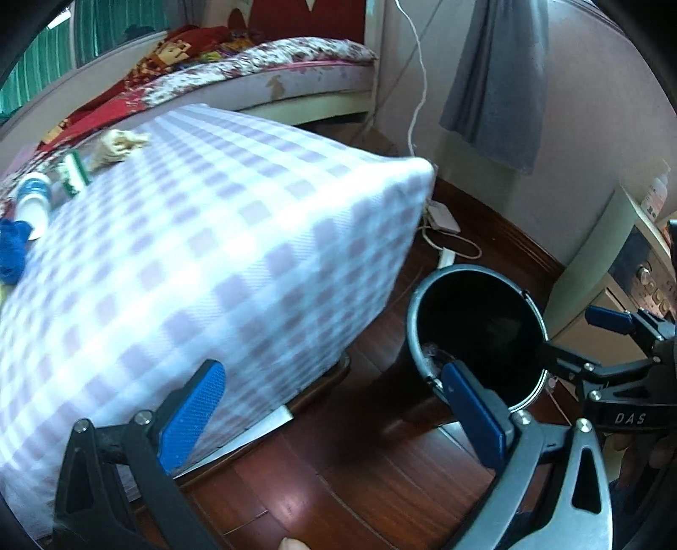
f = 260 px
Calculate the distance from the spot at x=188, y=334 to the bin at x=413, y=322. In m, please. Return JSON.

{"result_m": 0.270}

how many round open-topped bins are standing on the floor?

just one

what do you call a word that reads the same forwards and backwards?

it's called a palindrome, like "level".

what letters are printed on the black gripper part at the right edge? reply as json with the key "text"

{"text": "DAS"}

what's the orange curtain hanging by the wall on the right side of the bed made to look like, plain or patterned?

it's grey, not orange, and looks plain

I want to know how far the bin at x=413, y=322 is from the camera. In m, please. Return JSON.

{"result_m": 0.316}

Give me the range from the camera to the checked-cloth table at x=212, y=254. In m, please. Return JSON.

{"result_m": 0.114}

